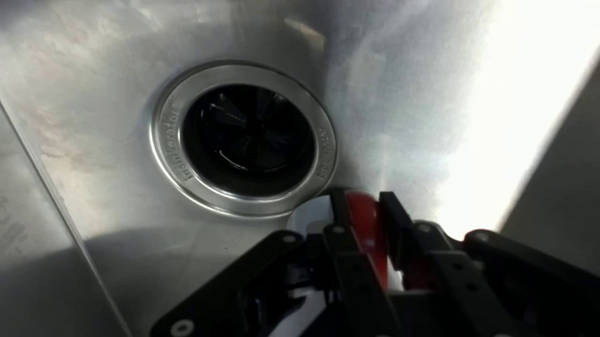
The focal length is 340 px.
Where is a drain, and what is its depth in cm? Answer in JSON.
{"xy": [244, 141], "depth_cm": 25.0}
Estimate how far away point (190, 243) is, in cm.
27.9
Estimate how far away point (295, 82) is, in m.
0.192
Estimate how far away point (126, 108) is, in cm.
20.3
